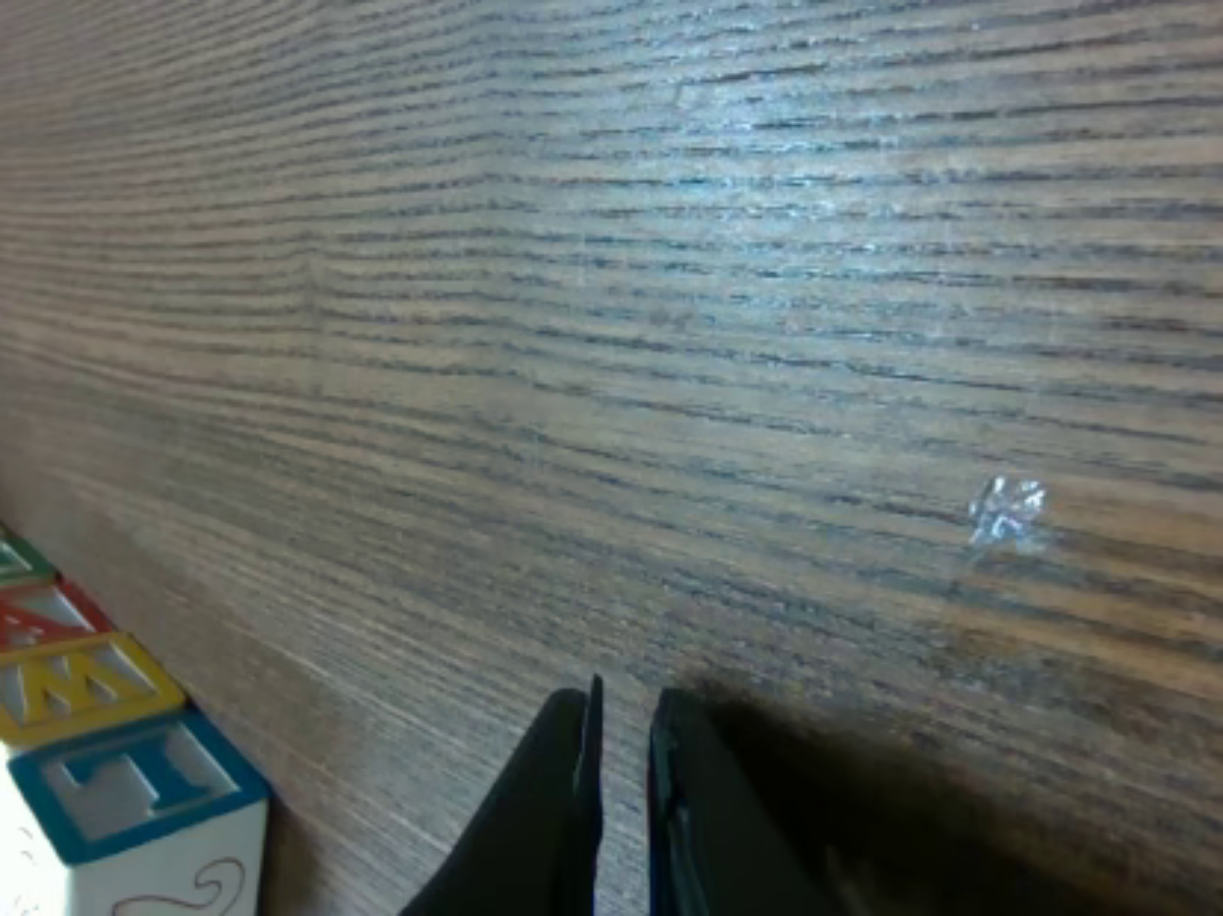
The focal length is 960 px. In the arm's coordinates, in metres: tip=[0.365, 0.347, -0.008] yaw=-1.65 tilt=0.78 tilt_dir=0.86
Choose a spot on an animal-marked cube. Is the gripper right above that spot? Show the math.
Animal-marked cube: at (143, 793)
Where the gripper would land: (667, 717)
Gap right in the image ≈ -0.091 m
Gap up in the image ≈ -0.029 m
Image right, in the arm's axes = (cos(yaw), sin(yaw)) = (cos(-1.65), sin(-1.65)) = (-0.079, -0.997)
Image up, in the arm's axes = (-sin(yaw), cos(yaw)) = (0.997, -0.079)
Move = gap right × image right + gap up × image up = -0.091 × (-0.079, -0.997) + (-0.029) × (0.997, -0.079) = (-0.022, 0.093) m
New position = tip + move = (0.365, 0.347) + (-0.022, 0.093) = (0.343, 0.440) m
Distance to move = √((-0.022)² + 0.093²) = 0.096 m
Lined up (within 0.02 m)? 0.096 ≥ 0.02, so no
